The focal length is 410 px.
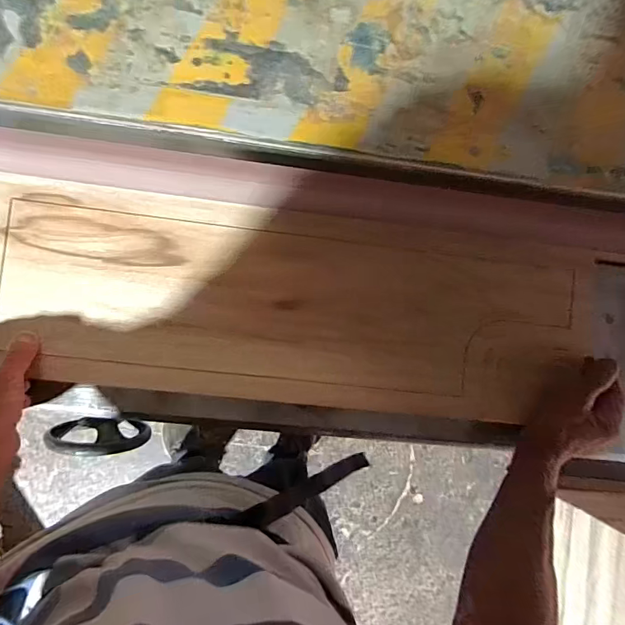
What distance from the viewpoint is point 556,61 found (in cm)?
34.9

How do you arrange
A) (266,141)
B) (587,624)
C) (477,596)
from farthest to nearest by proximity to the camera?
1. (587,624)
2. (477,596)
3. (266,141)

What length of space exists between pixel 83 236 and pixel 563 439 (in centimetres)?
56.4

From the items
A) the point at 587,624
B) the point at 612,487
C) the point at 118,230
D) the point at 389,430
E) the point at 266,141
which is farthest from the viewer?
the point at 612,487

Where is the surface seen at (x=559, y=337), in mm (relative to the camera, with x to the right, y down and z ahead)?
(291, 30, 495)

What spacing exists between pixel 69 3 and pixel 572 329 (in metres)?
0.581

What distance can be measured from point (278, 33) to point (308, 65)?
0.033m

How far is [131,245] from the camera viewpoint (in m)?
0.451

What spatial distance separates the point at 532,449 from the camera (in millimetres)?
448

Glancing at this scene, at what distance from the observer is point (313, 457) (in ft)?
4.003

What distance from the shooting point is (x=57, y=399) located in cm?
44.7

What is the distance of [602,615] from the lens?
92.1cm

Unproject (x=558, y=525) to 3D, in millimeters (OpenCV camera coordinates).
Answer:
(607, 529, 1023)

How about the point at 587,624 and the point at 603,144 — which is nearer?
the point at 603,144

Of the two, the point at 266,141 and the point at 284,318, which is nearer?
the point at 266,141

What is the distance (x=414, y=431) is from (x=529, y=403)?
0.425ft

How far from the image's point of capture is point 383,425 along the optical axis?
0.498 metres

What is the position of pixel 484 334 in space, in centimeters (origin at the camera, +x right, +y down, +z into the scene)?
(20.2, 2.7, 49.2)

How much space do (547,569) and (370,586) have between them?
102.3 centimetres

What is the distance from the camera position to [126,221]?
17.76 inches

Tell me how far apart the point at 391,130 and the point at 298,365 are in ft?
0.860

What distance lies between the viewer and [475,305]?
49.5cm

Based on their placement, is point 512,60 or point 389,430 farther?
point 389,430
